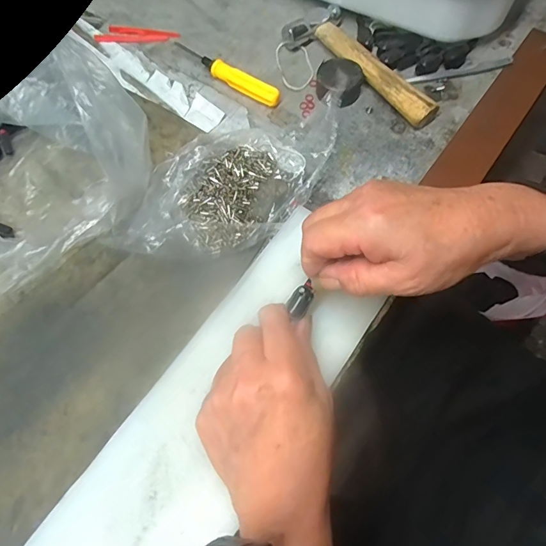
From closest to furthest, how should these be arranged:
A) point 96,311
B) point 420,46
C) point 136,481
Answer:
1. point 136,481
2. point 96,311
3. point 420,46

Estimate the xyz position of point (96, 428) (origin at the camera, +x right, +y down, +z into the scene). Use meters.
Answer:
(-0.115, 0.101, 0.274)

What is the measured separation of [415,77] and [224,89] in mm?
175

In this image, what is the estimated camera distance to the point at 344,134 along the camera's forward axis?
1.176 feet

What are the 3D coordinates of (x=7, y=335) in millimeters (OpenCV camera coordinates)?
(-189, 44, 299)

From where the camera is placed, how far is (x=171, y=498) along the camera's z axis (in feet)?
0.816

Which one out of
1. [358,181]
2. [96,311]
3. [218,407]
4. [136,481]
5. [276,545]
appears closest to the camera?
[276,545]

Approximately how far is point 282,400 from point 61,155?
0.288 m

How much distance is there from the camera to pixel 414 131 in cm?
35.7

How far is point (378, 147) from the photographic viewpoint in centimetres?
35.1

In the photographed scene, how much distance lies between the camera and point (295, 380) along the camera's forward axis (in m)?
0.215

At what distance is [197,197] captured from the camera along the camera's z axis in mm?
321

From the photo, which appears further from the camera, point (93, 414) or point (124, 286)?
point (124, 286)

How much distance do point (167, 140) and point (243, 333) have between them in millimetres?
196

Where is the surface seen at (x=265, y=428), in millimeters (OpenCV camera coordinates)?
(-4, 78, 212)

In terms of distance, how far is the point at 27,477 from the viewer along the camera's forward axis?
262 mm

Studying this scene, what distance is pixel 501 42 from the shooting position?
396 mm

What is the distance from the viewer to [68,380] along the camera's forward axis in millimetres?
286

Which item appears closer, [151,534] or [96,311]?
[151,534]

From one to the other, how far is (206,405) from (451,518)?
146 mm

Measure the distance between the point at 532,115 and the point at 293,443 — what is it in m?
1.305

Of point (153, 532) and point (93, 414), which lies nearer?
point (153, 532)

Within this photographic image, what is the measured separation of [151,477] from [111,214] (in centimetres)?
18.5
